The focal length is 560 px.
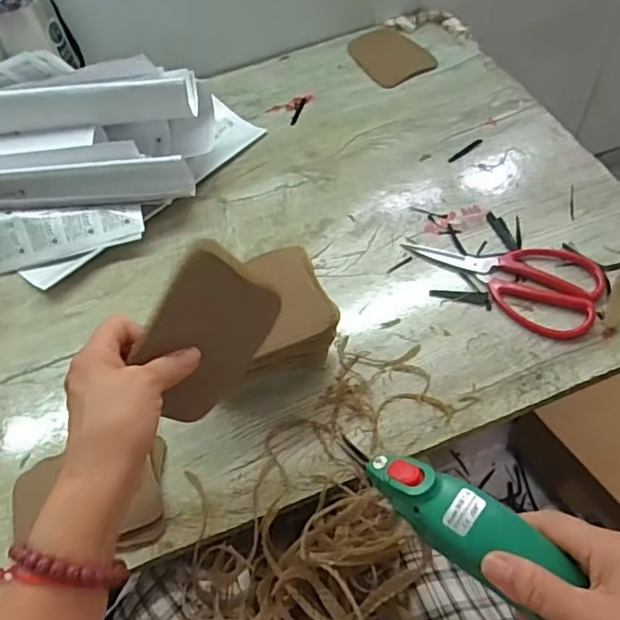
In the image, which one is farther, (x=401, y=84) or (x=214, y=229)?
(x=401, y=84)

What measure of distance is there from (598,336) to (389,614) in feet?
0.995

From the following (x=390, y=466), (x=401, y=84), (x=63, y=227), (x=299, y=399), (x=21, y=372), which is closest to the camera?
(x=390, y=466)

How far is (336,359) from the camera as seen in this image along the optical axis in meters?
0.526

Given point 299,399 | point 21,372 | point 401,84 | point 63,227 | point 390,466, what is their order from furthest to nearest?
point 401,84, point 63,227, point 21,372, point 299,399, point 390,466

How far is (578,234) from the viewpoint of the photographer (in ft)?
1.927

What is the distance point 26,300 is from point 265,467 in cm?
32.9

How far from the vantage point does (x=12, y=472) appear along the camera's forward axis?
0.491 m

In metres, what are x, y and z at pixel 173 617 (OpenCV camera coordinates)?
(-0.106, 0.239, 0.436)

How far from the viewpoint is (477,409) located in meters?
0.486

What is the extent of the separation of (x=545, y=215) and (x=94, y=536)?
0.528 m

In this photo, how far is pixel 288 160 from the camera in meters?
0.700

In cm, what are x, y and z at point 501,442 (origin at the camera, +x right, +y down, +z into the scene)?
(34.9, 24.1, 102.5)

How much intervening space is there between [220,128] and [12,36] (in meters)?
0.251

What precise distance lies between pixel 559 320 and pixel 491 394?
4.04 inches

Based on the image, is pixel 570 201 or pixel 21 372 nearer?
pixel 21 372

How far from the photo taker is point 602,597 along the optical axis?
28.6cm

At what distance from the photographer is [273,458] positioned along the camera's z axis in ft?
1.558

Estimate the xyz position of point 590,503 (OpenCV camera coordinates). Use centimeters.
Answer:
(43.3, 29.9, 87.0)

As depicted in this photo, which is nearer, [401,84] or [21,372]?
[21,372]

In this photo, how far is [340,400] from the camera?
0.497m

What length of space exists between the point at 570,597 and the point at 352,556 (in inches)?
6.43

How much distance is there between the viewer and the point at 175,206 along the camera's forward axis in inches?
25.63
